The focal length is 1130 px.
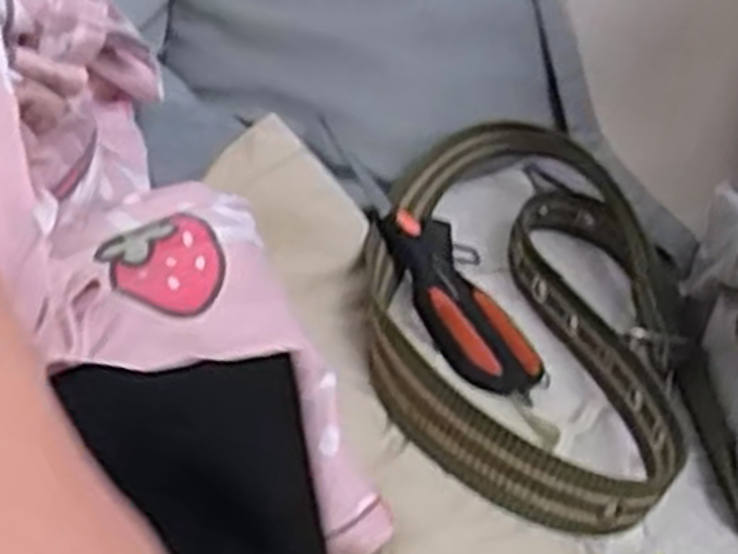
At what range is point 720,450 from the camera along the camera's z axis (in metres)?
0.63

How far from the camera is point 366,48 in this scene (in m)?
0.72

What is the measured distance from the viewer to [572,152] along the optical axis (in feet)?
2.47

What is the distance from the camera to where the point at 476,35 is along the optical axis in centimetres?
73.4

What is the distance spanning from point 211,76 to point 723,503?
16.00 inches

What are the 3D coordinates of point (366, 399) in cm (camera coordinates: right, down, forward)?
(-0.1, 6.0, 55.3)

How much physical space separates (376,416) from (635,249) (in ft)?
0.81

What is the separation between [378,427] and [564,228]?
10.81 inches

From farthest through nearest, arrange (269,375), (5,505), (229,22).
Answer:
(229,22), (269,375), (5,505)

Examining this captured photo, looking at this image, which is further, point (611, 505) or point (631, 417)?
point (631, 417)

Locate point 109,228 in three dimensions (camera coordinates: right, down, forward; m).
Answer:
(-0.118, -0.022, 0.512)

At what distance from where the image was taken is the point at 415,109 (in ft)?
2.41

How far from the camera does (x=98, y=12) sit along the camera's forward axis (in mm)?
565

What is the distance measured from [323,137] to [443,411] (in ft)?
0.83

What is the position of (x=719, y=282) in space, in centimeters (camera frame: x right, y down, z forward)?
(19.3, 0.3, 63.7)

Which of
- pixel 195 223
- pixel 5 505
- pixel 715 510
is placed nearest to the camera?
pixel 5 505

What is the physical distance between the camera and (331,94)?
2.411 ft

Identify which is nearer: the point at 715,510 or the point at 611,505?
the point at 611,505

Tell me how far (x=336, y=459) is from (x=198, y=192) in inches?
5.97

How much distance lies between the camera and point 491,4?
2.439 feet

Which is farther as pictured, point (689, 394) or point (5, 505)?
point (689, 394)

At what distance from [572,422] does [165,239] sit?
25.0 centimetres

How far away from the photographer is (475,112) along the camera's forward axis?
2.501 feet
